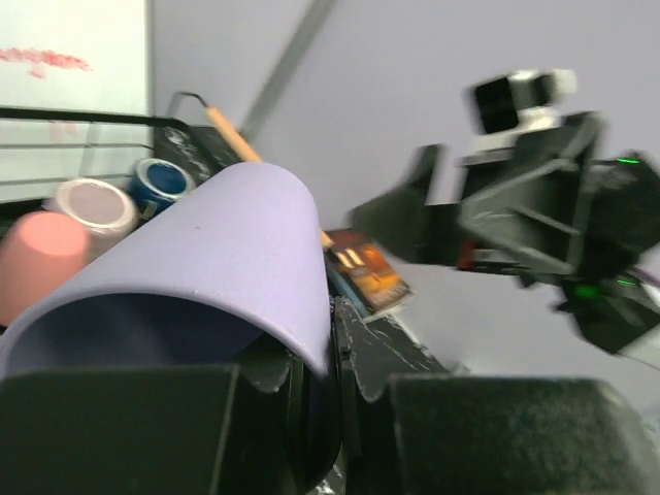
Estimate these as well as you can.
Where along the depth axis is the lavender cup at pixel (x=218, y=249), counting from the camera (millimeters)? The lavender cup at pixel (x=218, y=249) sits about 99 mm away.
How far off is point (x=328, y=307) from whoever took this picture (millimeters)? The camera is 122 mm from point (x=328, y=307).
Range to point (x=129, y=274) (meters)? Its depth is about 0.086 m.
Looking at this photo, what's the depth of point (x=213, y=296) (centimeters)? I'd say 8.2 cm.
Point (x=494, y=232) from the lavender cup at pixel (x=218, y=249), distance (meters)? It's about 0.157 m.
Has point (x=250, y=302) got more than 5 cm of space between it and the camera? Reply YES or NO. YES
